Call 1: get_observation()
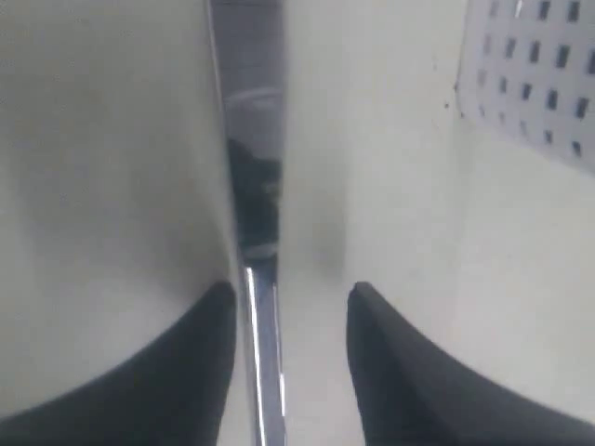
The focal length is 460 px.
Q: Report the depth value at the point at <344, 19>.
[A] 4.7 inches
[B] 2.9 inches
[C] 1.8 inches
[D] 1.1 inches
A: A
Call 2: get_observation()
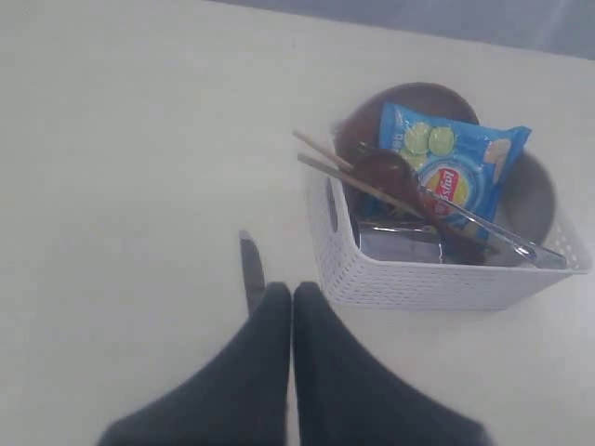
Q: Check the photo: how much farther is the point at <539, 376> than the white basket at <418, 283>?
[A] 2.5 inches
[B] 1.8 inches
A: A
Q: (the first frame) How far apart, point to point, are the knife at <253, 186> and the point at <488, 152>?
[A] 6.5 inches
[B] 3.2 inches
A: B
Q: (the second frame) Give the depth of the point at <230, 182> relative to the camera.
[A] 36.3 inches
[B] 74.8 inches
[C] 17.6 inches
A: C
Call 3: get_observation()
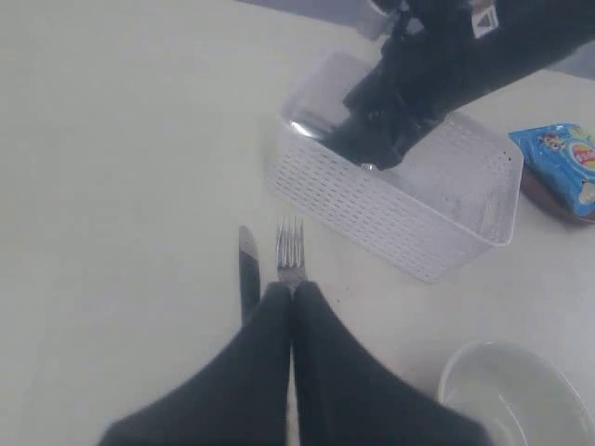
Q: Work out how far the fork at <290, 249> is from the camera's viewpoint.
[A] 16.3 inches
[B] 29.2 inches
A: A
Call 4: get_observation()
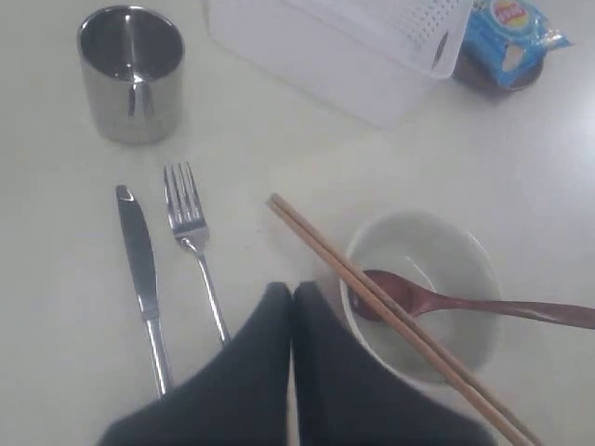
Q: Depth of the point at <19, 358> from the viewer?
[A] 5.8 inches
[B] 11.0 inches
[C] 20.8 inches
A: B
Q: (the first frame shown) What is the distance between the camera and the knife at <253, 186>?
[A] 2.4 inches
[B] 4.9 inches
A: B
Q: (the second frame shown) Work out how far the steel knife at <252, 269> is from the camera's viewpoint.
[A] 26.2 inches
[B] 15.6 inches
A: B
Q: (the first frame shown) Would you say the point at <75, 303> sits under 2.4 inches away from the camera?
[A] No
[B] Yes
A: A
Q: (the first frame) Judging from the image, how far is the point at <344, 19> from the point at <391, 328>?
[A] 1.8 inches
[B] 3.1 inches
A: B
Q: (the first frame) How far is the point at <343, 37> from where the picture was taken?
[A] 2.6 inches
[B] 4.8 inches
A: B
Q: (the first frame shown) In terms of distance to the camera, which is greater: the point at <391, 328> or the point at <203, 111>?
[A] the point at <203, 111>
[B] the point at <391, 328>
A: A
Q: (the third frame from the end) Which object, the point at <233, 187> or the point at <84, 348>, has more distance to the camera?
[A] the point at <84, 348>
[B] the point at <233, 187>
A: B
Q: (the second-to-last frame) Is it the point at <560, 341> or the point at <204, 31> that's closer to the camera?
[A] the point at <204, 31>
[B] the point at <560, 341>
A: B
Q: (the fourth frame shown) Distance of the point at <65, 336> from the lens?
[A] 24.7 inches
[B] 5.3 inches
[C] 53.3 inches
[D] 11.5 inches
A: D
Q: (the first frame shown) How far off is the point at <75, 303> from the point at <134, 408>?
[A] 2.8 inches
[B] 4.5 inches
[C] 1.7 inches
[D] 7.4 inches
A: A
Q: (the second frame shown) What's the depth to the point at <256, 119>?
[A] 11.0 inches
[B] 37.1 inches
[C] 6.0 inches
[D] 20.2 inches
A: D
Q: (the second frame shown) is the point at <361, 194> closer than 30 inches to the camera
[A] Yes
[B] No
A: A
